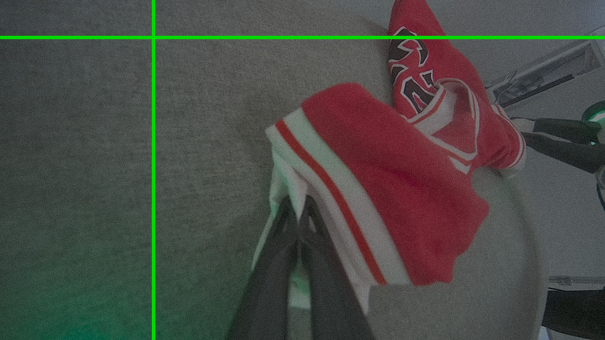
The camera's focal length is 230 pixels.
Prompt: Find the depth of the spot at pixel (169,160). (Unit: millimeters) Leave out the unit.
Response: 96

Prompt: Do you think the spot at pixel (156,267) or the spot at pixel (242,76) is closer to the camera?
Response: spot at pixel (156,267)

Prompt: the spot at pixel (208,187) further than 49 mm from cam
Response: yes

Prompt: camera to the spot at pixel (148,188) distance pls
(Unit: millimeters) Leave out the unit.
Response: 89

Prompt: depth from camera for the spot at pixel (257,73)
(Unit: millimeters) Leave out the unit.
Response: 133

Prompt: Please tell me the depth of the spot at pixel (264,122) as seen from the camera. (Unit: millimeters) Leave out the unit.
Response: 127

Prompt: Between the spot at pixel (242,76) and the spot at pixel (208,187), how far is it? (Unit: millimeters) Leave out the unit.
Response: 65

